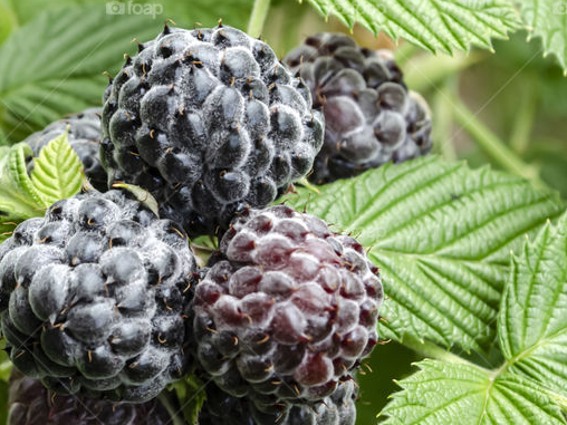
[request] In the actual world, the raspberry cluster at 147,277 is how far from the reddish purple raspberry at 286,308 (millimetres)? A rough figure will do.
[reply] 10 mm
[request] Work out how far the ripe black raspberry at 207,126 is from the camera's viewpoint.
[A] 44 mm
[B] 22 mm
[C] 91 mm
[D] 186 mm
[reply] C
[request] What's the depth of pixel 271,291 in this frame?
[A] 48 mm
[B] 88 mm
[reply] B
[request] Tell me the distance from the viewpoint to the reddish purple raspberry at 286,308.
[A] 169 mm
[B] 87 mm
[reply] B
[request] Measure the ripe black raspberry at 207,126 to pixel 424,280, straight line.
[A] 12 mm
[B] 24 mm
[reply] B
